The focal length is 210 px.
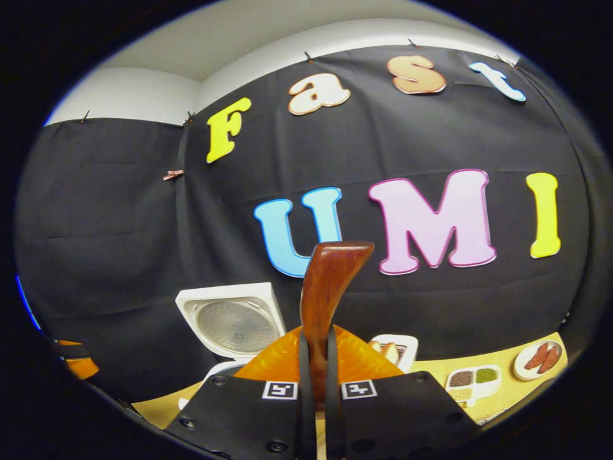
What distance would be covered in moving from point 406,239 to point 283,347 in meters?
0.517

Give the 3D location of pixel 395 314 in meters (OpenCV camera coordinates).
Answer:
(0.274, 0.298, 0.545)

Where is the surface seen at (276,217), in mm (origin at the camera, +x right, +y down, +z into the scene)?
(-108, -50, 721)

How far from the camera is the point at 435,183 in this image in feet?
1.549

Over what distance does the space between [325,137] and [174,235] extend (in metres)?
0.850

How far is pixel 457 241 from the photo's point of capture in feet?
1.468

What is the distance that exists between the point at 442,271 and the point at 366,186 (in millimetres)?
357

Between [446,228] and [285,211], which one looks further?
[285,211]

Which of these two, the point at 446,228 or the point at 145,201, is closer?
the point at 446,228

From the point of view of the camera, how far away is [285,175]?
0.703 meters

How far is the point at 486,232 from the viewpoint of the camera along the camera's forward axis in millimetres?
398

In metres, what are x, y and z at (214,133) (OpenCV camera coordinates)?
(-0.431, -0.506, 0.788)

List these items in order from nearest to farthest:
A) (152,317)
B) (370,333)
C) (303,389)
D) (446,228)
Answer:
(303,389) → (446,228) → (370,333) → (152,317)

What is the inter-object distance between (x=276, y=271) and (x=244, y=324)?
1.218 feet

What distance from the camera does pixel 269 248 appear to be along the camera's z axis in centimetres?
73.5

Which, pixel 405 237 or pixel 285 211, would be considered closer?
pixel 405 237

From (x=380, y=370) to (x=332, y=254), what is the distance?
0.073 meters

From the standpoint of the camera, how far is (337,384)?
0.065 meters

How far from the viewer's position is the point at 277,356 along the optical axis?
0.092 meters

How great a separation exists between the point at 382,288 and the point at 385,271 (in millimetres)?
63

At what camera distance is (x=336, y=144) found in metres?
0.619

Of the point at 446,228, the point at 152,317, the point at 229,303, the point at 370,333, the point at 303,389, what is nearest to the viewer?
the point at 303,389

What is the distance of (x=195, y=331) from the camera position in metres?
0.379
